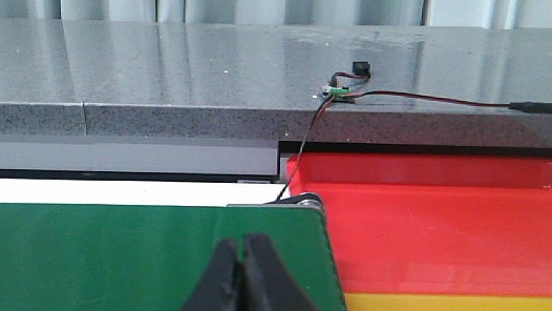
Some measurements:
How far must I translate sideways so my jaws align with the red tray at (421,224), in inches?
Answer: The left/right displacement of the red tray relative to the tool tip is 7.1 inches to the right.
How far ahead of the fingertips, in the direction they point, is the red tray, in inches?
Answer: Measured along the approach axis, the fingertips are short of the red tray by 14.2 inches.
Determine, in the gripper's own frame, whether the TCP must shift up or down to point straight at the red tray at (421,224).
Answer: In the end effector's frame, the vertical direction toward the red tray at (421,224) is down.
